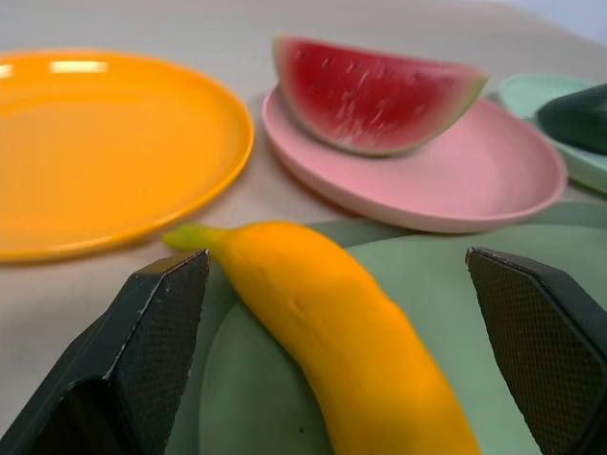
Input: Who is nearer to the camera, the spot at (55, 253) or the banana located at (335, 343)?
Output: Closer: the banana located at (335, 343)
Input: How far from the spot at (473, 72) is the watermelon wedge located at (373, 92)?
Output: Estimated: 0.063 meters.
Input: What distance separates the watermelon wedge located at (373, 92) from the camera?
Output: It's roughly 0.236 meters from the lens.
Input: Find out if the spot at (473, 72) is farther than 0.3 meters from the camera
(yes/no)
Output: No
